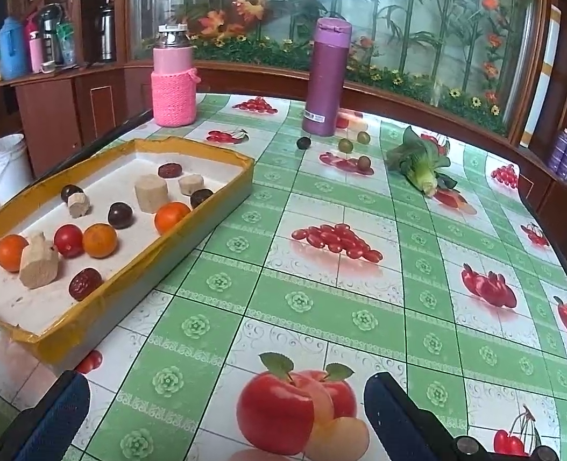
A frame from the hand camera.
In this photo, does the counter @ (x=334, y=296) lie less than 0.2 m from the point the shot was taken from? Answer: no
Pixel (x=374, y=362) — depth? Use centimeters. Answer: Close to 22.9 cm.
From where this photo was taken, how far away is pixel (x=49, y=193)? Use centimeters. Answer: I'd say 30.0 cm.
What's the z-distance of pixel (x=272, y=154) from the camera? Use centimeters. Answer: It's 48.6 cm away.
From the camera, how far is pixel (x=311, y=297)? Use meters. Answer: 0.272 m from the camera.
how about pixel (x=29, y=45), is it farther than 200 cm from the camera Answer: no
